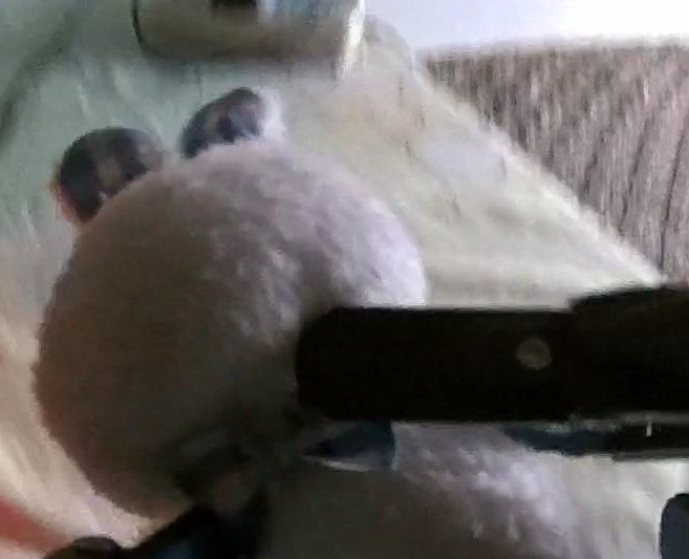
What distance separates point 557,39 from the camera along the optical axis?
3.255ft

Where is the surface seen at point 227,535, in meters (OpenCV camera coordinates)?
(-0.020, 0.042, 0.125)

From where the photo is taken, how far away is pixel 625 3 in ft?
3.340

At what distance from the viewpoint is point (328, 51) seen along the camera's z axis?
549 millimetres

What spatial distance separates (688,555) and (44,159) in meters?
0.402

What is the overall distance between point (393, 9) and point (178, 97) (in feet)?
1.290

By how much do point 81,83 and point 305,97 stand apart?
15.3 cm

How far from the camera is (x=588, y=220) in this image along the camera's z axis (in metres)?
0.470

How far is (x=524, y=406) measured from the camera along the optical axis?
95mm

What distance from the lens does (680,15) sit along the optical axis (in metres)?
1.107

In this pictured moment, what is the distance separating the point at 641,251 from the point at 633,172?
0.144 meters

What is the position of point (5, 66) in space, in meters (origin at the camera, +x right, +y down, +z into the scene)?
(-0.238, -0.146, 0.492)

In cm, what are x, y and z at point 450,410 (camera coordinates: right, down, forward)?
(1.4, 1.7, 9.9)

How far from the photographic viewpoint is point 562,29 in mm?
985

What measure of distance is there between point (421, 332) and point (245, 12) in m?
0.475

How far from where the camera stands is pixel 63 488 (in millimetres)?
278

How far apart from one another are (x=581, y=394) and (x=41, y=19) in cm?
56.6

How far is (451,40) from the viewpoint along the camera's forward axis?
0.891 metres
